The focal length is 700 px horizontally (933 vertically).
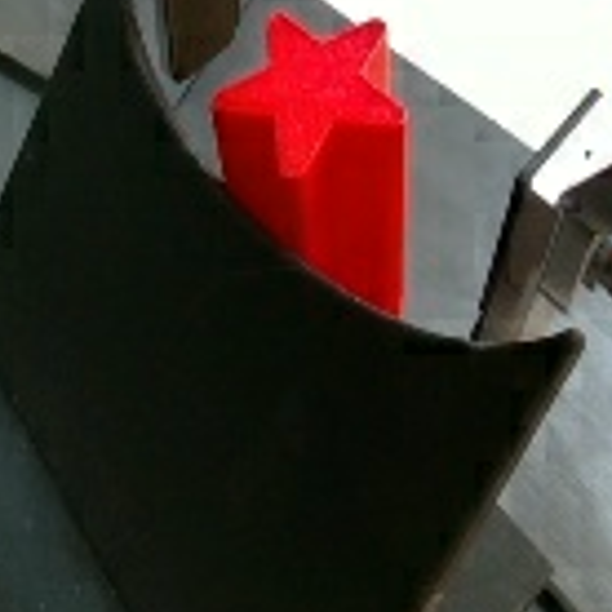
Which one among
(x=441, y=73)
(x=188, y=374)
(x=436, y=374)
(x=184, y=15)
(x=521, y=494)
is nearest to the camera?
(x=436, y=374)

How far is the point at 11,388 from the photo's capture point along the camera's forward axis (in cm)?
14.9

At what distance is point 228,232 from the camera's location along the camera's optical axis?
12.4 cm

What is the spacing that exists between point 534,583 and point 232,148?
0.12m

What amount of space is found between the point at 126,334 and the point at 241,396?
2.9 centimetres

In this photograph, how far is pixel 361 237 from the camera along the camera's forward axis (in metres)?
0.13

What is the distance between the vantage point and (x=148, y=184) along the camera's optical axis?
13.5 centimetres

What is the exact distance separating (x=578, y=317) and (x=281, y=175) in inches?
12.25

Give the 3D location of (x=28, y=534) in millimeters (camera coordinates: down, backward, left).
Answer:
(30, -120, 49)

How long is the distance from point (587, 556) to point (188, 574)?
241 millimetres

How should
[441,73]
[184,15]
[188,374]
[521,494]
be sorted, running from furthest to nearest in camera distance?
[441,73]
[521,494]
[184,15]
[188,374]

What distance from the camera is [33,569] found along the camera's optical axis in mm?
114

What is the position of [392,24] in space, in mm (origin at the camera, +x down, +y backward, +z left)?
(-184, -610, -75)

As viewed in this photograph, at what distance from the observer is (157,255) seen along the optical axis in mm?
132

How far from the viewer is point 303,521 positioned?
0.360 feet

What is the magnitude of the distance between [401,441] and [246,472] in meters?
0.03

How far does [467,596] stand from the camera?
0.590 ft

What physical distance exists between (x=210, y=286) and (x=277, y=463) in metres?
0.03

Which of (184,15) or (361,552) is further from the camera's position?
(184,15)

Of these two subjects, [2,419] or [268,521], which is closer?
[268,521]

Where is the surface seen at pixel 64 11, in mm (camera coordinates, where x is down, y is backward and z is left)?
(-128, -398, 140)

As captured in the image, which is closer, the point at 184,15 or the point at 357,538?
the point at 357,538

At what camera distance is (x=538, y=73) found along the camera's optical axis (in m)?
0.55
